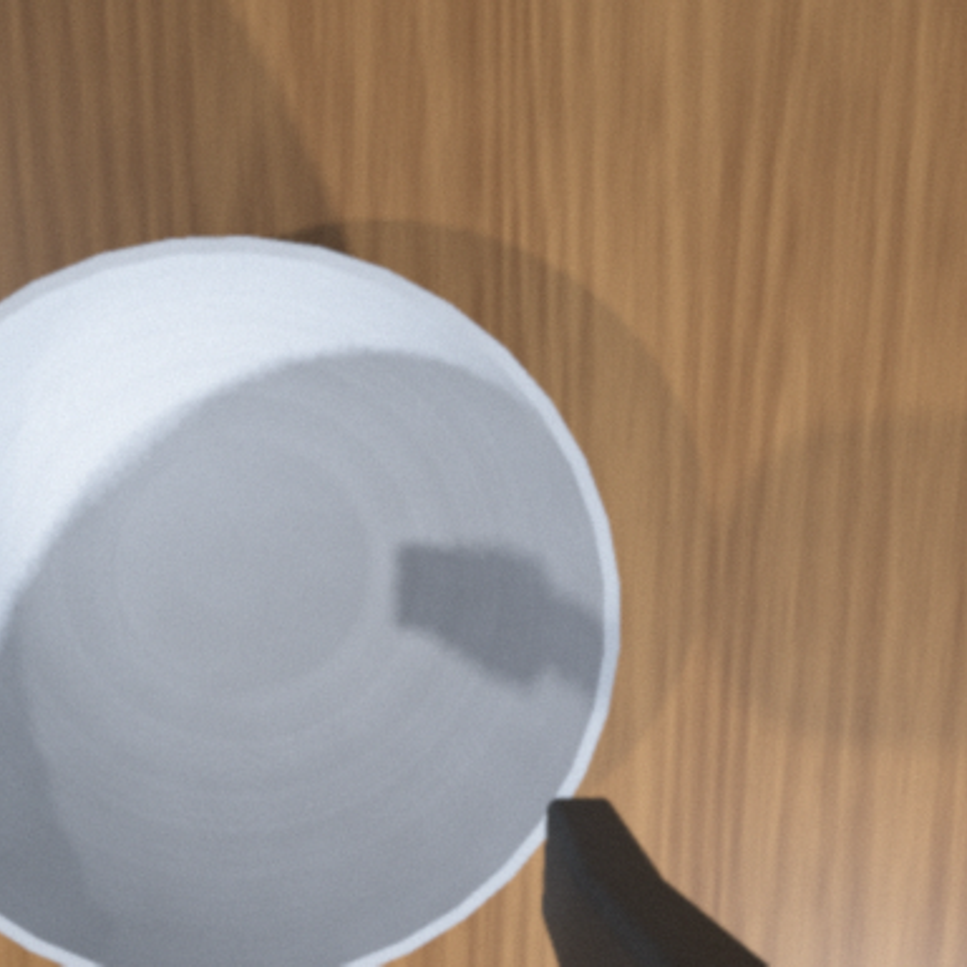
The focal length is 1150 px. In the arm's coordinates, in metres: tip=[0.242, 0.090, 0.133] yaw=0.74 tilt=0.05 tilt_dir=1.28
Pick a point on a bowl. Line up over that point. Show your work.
Bowl: pixel (225, 610)
Spot straight below the gripper: (267, 586)
Error right in the picture ≈ -0.011 m
Error up in the picture ≈ -0.006 m
Picture right, in the arm's axes = (cos(yaw), sin(yaw)) = (cos(0.74), sin(0.74)) = (0.738, 0.674)
Picture up, in the arm's axes = (-sin(yaw), cos(yaw)) = (-0.674, 0.738)
Move = error right × picture right + error up × picture up = -0.011 × (0.738, 0.674) + (-0.006) × (-0.674, 0.738) = (-0.004, -0.012) m
New position = tip + move = (0.242, 0.090) + (-0.004, -0.012) = (0.238, 0.078) m
Length of the move = √((-0.004)² + (-0.012)²) = 0.013 m
Lined up to begin with (within 0.02 m)? 0.013 < 0.02, so yes
